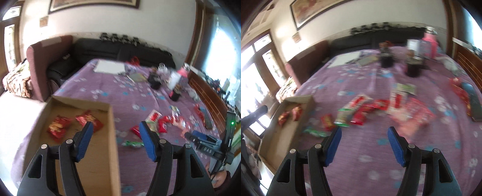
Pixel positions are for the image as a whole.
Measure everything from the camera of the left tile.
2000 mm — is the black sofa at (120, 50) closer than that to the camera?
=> Yes.
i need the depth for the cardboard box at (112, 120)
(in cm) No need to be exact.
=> 24 cm.
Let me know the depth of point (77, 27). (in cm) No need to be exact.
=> 127 cm.
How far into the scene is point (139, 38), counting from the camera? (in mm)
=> 1370 mm.
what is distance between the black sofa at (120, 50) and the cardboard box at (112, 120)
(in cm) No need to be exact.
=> 136 cm.
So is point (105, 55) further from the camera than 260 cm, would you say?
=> No.
